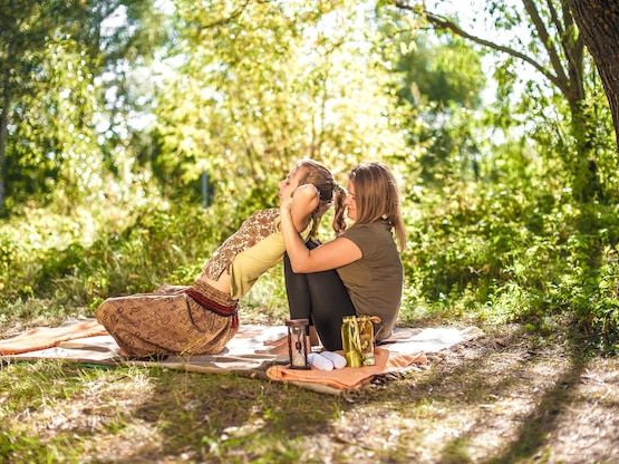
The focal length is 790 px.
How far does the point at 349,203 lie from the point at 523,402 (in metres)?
1.38

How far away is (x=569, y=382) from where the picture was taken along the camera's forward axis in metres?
3.95

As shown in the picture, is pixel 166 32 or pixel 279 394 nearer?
pixel 279 394

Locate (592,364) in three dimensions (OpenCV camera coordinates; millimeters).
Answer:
(1510, 704, 4251)

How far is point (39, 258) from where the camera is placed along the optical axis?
788cm

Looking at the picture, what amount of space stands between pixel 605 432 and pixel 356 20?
701 centimetres

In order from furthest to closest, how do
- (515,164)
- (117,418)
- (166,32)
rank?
1. (166,32)
2. (515,164)
3. (117,418)

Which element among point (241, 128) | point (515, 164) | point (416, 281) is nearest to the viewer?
point (416, 281)

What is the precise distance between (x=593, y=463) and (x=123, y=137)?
62.6ft

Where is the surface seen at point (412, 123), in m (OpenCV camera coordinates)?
(1.43, -1.51, 11.06)

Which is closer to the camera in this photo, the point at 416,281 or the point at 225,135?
the point at 416,281

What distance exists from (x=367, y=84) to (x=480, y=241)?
12.0 feet

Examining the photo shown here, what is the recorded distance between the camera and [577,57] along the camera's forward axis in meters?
8.03

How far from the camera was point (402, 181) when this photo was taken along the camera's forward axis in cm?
1035

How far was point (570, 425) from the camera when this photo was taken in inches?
130

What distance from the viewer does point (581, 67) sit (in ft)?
26.6

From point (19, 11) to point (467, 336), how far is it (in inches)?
247

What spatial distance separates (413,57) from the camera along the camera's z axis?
27.5 metres

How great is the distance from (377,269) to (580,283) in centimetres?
190

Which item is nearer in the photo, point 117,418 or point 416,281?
point 117,418

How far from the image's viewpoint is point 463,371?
4.21m

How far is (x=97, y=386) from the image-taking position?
3795mm

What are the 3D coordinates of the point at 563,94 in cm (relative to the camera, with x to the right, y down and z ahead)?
(265, -143, 830)
